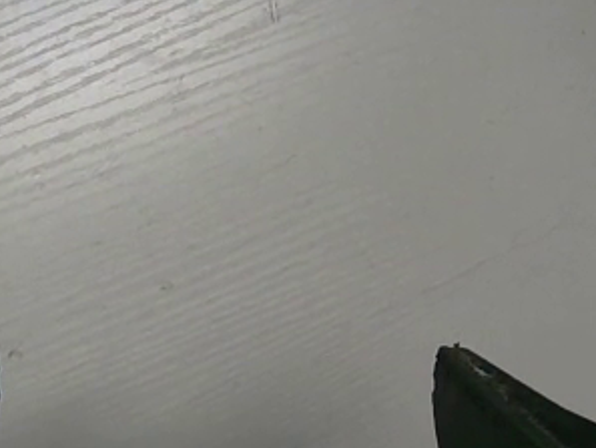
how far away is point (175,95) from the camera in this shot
about 26.3 cm
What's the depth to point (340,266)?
about 27.5 cm
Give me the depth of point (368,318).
about 27.7 cm
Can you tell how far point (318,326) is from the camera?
about 27.2 cm
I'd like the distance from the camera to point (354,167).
about 27.7 cm
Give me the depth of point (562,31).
about 29.7 cm
